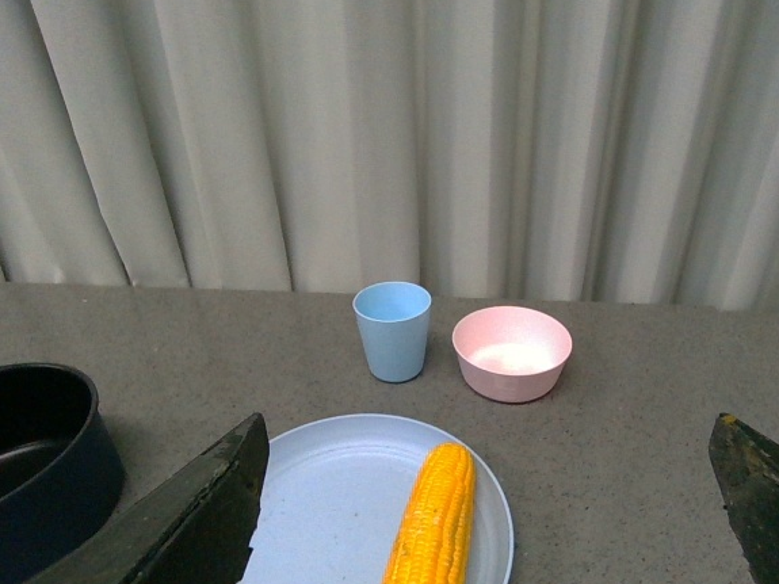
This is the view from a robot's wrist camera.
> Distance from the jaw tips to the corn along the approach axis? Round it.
around 12 cm
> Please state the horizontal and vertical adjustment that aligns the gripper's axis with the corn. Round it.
left 1 cm; down 23 cm
